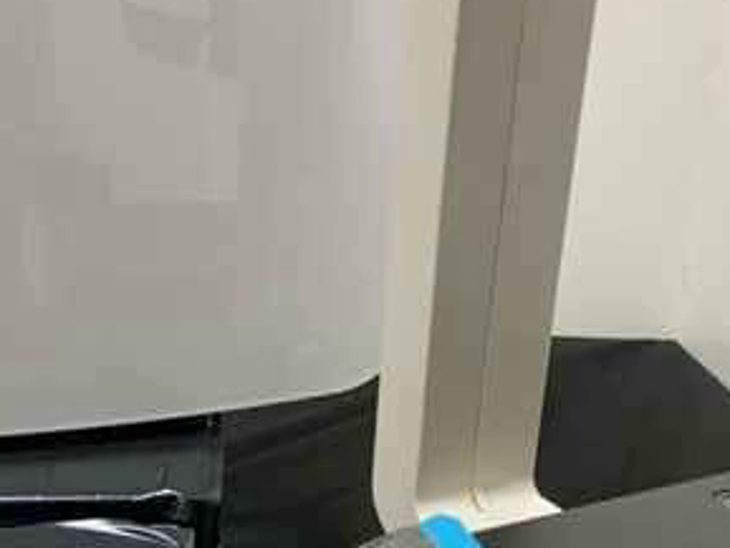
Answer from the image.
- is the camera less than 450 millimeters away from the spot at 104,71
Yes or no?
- Yes
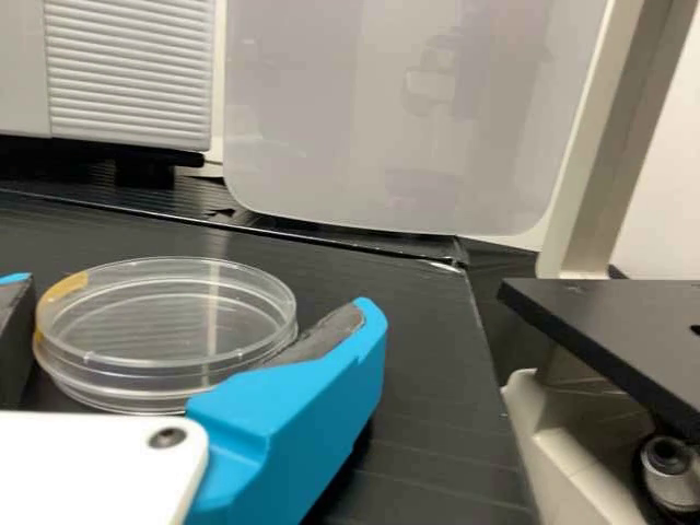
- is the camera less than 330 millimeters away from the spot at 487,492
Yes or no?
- Yes
